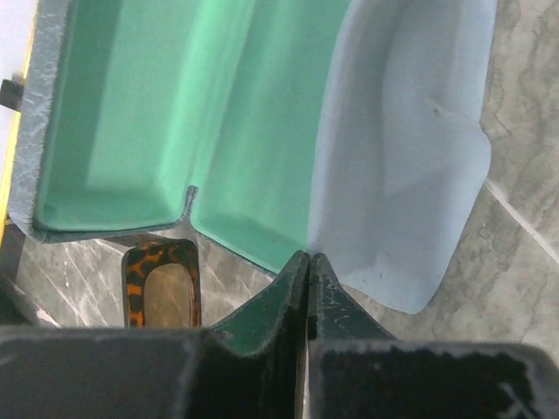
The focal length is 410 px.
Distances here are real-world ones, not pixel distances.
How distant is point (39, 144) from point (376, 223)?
0.377 ft

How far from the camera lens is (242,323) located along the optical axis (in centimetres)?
8.4

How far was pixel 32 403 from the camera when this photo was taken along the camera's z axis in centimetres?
3.3

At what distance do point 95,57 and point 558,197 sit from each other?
16.2 cm

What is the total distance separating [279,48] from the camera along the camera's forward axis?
177mm

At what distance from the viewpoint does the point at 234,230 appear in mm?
188

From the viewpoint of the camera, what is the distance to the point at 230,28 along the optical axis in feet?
0.555

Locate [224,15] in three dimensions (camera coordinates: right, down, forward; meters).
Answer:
(-0.022, -0.078, 0.169)

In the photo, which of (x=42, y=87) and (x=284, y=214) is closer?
(x=42, y=87)

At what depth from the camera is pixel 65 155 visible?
5.81 inches

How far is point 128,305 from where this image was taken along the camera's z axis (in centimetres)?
17.6

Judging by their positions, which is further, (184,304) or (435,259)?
(184,304)

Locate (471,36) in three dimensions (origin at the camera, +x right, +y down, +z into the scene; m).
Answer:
(0.067, -0.061, 0.138)

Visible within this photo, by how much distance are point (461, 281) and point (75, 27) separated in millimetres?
152

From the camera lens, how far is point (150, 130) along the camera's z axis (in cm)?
17.7

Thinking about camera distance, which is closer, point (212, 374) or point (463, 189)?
point (212, 374)

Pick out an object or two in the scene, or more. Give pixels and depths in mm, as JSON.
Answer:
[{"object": "light-blue cloth", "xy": [411, 161], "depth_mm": 150}, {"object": "brown sunglasses", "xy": [162, 284], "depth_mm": 193}]

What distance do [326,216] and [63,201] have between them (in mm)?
91
